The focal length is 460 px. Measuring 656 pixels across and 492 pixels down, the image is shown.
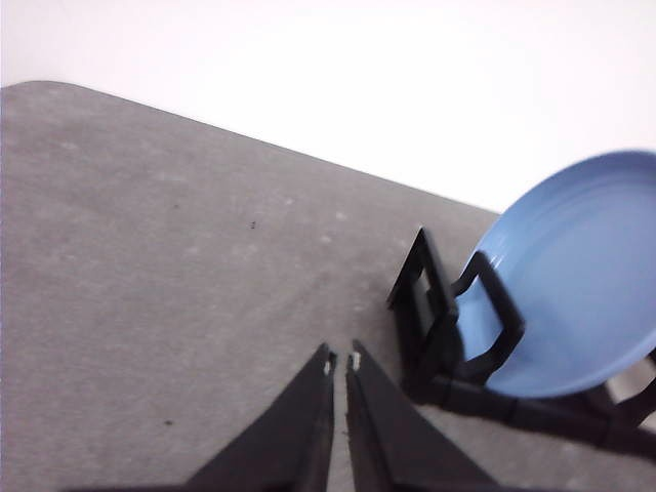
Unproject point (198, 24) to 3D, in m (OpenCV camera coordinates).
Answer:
(-0.198, -0.307, 0.650)

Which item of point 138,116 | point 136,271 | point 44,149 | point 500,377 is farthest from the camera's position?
point 138,116

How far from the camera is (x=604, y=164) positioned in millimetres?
368

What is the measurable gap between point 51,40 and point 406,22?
0.500 meters

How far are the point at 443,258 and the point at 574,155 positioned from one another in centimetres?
34.3

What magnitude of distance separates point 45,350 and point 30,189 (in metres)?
0.204

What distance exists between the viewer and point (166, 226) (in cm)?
42.3

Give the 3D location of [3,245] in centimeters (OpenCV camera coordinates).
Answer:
(-24.1, 0.0, 33.3)

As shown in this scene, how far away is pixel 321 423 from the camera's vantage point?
8.7 centimetres

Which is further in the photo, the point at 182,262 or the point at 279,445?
the point at 182,262

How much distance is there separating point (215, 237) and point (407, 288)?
0.183 metres

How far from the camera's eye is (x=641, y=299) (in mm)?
294

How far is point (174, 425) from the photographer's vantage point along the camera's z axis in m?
0.252

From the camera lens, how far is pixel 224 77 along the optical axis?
2.241ft

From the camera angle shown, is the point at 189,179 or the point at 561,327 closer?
the point at 561,327

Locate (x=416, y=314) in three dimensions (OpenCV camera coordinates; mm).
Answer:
(58, 53, 359)

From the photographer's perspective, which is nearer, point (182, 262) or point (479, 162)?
point (182, 262)

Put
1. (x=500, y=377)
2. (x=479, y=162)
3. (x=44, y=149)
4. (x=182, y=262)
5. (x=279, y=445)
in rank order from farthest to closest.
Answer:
(x=479, y=162) > (x=44, y=149) > (x=182, y=262) > (x=500, y=377) > (x=279, y=445)

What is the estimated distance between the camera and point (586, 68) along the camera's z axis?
26.44 inches

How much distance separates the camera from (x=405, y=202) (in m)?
0.688

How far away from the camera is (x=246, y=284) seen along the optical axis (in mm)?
384

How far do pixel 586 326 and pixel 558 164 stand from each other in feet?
1.625

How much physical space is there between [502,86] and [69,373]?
65.1 cm
